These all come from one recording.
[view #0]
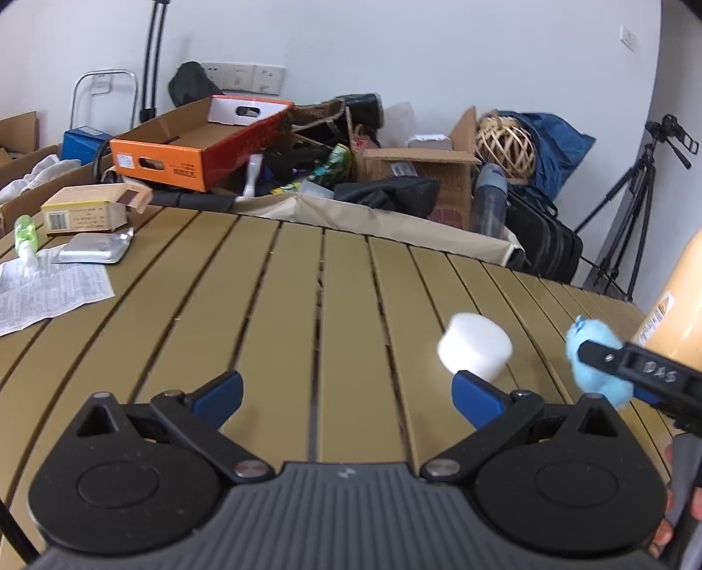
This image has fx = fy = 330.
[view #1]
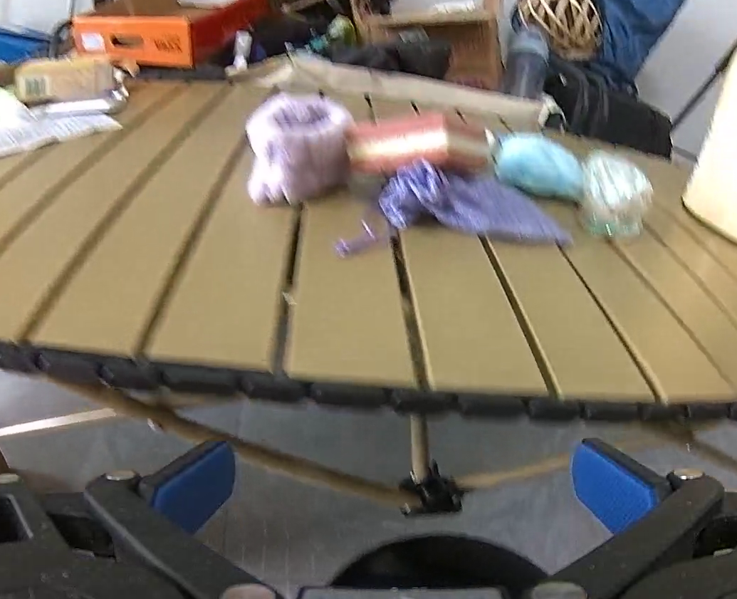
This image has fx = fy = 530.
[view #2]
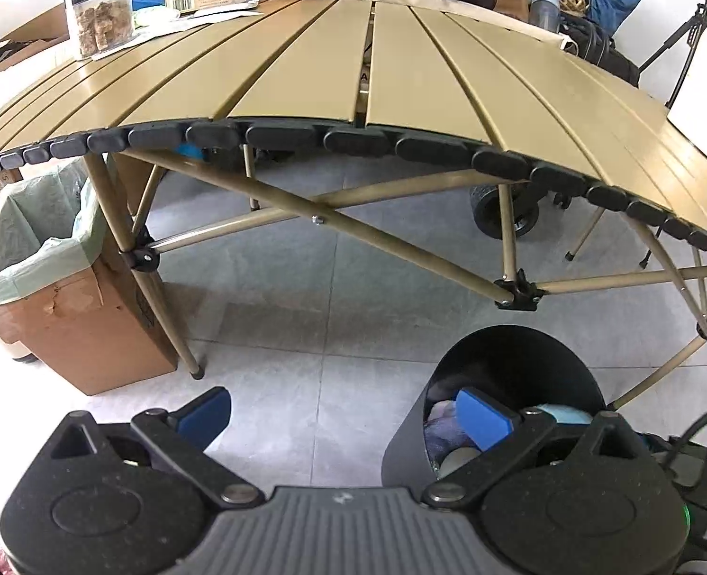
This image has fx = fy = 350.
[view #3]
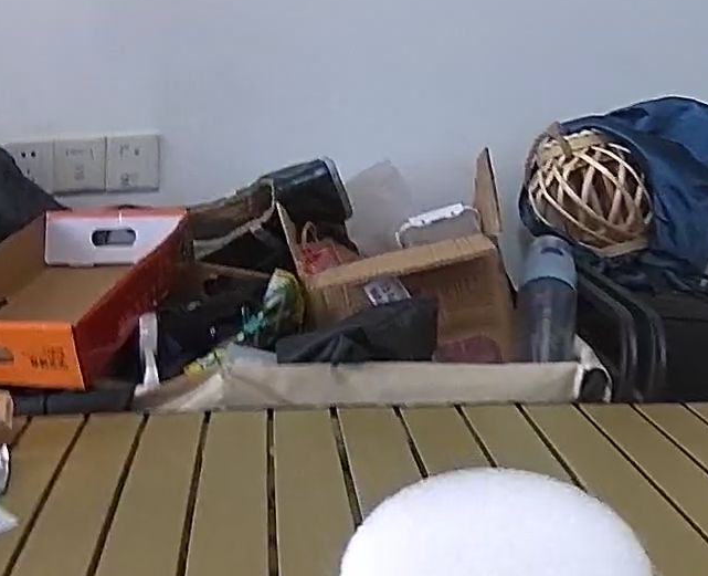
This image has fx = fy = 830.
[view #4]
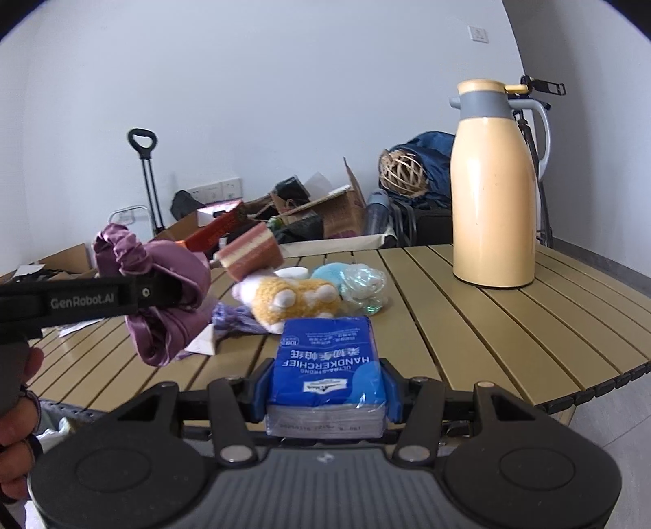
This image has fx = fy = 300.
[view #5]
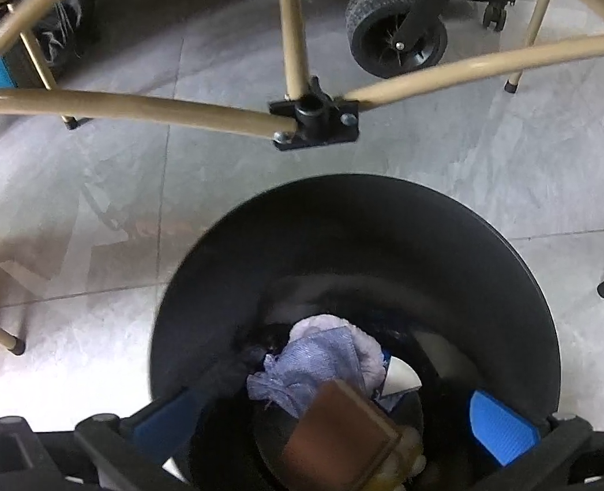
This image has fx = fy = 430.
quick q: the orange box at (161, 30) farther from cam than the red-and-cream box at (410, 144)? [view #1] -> Yes
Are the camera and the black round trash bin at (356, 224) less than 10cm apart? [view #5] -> No
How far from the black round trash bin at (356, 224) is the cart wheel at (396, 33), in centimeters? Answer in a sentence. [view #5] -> They're about 49.3cm apart.
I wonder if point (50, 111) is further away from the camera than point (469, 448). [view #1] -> No
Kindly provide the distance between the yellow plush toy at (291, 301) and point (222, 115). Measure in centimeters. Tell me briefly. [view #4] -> Somewhere around 118.8cm.
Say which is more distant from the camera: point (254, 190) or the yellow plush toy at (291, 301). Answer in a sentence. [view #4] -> Point (254, 190) is the farther one.
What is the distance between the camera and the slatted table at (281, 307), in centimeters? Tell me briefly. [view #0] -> 29.0cm from the camera.
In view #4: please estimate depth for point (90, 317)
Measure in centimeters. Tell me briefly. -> Roughly 11.0cm.
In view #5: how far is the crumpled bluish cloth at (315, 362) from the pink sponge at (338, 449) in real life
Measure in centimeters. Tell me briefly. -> ~8.3cm
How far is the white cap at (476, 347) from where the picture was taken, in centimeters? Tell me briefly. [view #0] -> Maybe 24.9cm.
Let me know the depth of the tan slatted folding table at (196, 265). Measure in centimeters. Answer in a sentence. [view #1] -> It's roughly 27.5cm from the lens.
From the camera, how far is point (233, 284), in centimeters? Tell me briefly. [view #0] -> 30.3cm from the camera.
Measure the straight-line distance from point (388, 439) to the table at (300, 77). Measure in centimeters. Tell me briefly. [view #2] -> About 52.3cm.
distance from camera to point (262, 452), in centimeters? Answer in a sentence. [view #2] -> Its depth is about 50.4cm.
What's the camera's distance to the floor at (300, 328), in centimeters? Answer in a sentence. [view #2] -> It's roughly 65.0cm from the lens.
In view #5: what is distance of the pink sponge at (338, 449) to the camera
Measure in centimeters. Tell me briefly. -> About 32.4cm from the camera.
